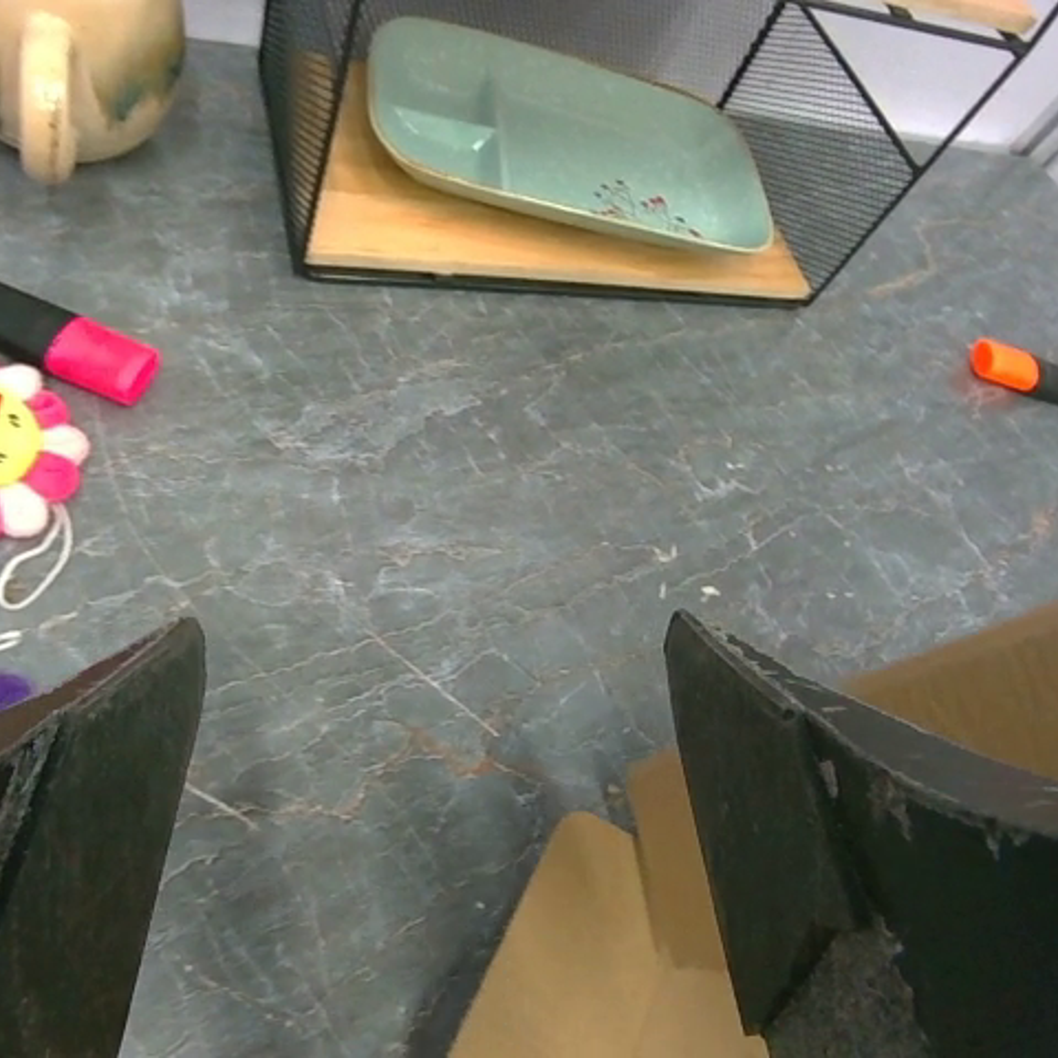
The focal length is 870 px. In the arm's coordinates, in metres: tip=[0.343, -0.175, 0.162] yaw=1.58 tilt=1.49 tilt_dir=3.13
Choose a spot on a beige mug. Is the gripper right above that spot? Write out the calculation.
Beige mug: pixel (58, 56)
Going straight down, the gripper lands at: (300, 853)
Error right in the picture ≈ -0.125 m
Error up in the picture ≈ 0.246 m
Picture right, in the arm's axes = (cos(yaw), sin(yaw)) = (cos(1.58), sin(1.58)) = (-0.009, 1.000)
Picture up, in the arm's axes = (-sin(yaw), cos(yaw)) = (-1.000, -0.009)
Move = error right × picture right + error up × picture up = -0.125 × (-0.009, 1.000) + 0.246 × (-1.000, -0.009) = (-0.245, -0.127) m
Target = tip + move = (0.343, -0.175) + (-0.245, -0.127) = (0.098, -0.302) m
Length of the move = √((-0.245)² + (-0.127)²) = 0.276 m
Lined up (within 0.02 m)? 0.276 ≥ 0.02, so no
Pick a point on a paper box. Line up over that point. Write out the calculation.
Paper box: pixel (1028, 684)
Going straight down, the gripper lands at: (300, 853)
Error right in the picture ≈ 0.120 m
Error up in the picture ≈ 0.002 m
Picture right, in the arm's axes = (cos(yaw), sin(yaw)) = (cos(1.58), sin(1.58)) = (-0.009, 1.000)
Picture up, in the arm's axes = (-sin(yaw), cos(yaw)) = (-1.000, -0.009)
Move = error right × picture right + error up × picture up = 0.120 × (-0.009, 1.000) + 0.002 × (-1.000, -0.009) = (-0.003, 0.120) m
Target = tip + move = (0.343, -0.175) + (-0.003, 0.120) = (0.340, -0.055) m
Length of the move = √((-0.003)² + 0.120²) = 0.120 m
Lined up before moving (within 0.02 m)? 0.120 ≥ 0.02, so no
